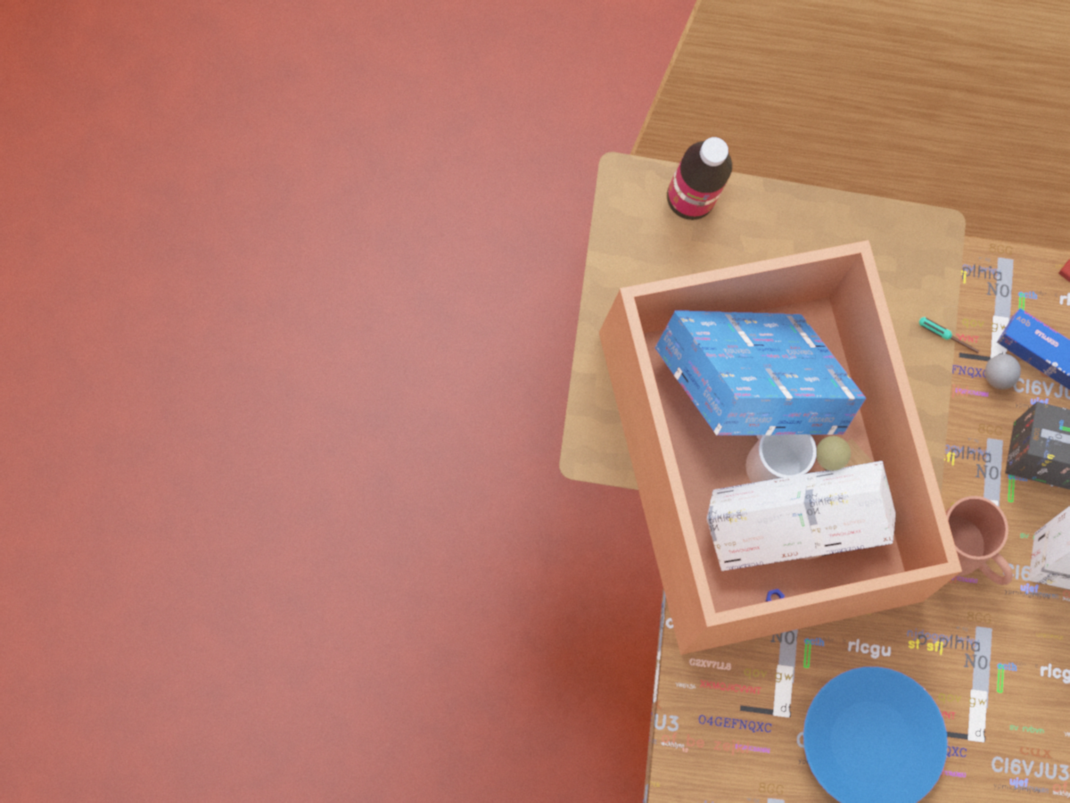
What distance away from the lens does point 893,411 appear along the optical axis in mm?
3148

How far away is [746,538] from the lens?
3110 millimetres

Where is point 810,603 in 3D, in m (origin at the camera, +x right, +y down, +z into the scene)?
(0.307, 0.225, 3.030)

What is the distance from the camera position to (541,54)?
169.42 inches

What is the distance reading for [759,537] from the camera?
310.7 cm

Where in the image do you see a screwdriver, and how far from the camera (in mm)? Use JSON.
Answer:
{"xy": [942, 332], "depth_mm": 3306}

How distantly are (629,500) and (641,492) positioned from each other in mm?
919

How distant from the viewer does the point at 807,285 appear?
3234 mm

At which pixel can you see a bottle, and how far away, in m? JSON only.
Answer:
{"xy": [699, 179], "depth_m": 3.206}

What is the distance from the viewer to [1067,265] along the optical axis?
10.988ft

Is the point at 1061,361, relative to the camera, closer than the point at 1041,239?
Yes

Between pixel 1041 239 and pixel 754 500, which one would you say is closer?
pixel 754 500

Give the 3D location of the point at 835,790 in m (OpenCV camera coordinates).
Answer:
(0.346, 0.446, 3.130)

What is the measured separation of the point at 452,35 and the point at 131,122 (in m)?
0.52

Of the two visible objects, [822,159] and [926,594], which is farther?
[822,159]

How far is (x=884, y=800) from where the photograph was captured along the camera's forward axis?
10.292 feet

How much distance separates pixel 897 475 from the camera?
10.440 feet

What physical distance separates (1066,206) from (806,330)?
981 millimetres

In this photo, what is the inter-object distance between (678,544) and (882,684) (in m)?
0.32
